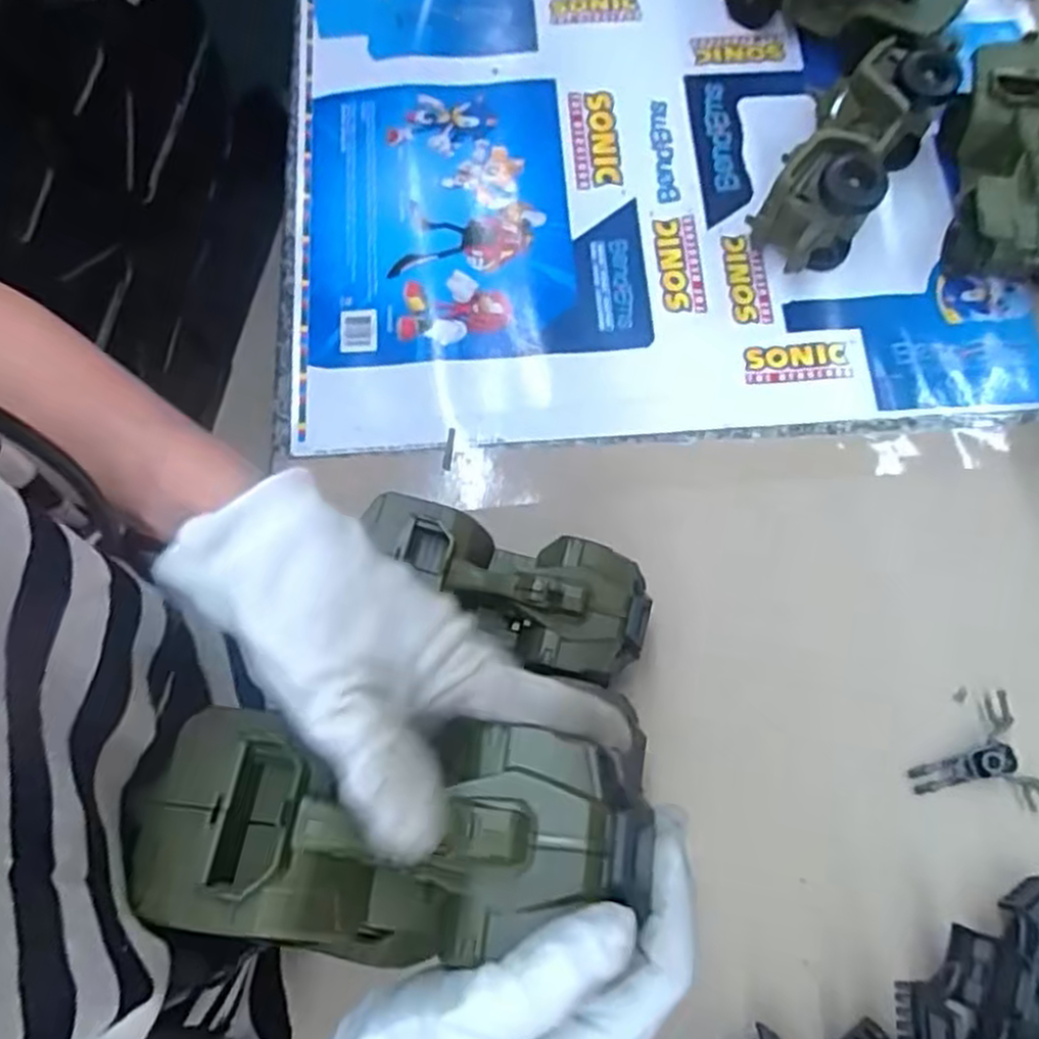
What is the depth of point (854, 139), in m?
0.57
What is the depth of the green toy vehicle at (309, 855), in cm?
30.2
